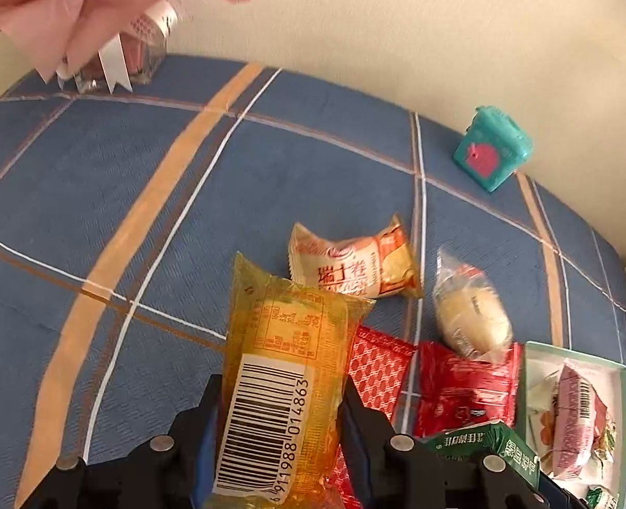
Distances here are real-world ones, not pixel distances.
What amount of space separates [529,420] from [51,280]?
0.416 m

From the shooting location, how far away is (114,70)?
0.261m

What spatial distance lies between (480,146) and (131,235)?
1.254ft

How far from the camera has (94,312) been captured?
174 millimetres

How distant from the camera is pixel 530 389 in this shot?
0.223 metres

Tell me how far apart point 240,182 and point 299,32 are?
0.294 m

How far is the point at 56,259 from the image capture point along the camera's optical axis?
0.603 ft

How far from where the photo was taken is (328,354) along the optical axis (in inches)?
4.14

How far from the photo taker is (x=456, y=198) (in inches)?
12.84

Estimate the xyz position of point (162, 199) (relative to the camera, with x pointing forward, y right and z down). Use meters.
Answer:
(0.234, -0.119, -0.047)

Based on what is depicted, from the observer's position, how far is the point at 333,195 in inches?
10.87

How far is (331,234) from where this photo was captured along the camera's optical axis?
0.832 feet

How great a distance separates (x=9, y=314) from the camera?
0.151m

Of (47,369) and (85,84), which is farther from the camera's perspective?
(85,84)

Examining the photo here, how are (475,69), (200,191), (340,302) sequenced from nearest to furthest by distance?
1. (340,302)
2. (200,191)
3. (475,69)

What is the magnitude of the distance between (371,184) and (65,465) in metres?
0.299

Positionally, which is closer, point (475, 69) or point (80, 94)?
point (80, 94)

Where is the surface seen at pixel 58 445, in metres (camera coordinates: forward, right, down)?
(0.121, -0.155, 0.112)

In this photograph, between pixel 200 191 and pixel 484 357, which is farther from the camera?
pixel 200 191

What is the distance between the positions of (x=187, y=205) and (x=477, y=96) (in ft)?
1.456

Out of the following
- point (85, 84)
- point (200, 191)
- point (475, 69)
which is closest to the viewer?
point (200, 191)

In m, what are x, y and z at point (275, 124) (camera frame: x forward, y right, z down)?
(0.317, -0.036, -0.139)

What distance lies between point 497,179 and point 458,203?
0.289 feet
